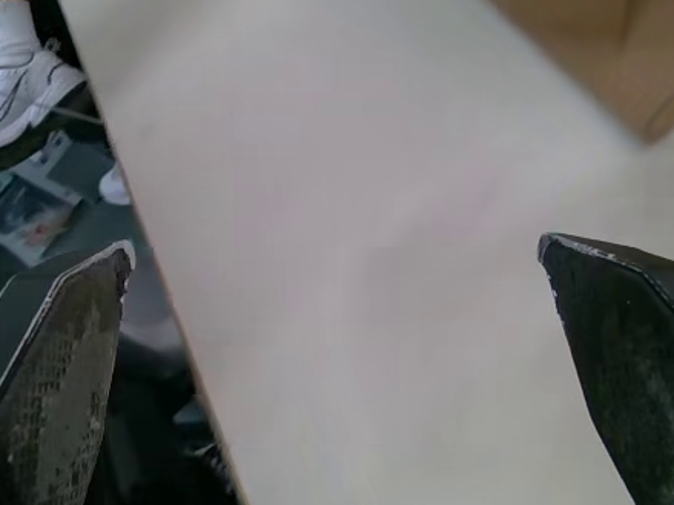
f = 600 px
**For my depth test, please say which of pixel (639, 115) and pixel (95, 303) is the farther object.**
Pixel (639, 115).

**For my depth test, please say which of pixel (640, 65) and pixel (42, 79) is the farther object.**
Pixel (42, 79).

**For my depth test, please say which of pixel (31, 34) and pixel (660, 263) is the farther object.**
Pixel (31, 34).

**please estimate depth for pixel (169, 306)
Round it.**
26 cm.

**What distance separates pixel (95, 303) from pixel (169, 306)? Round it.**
18 cm.

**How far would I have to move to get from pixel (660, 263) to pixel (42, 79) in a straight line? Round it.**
97 cm.

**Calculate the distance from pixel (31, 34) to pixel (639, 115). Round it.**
93 cm.

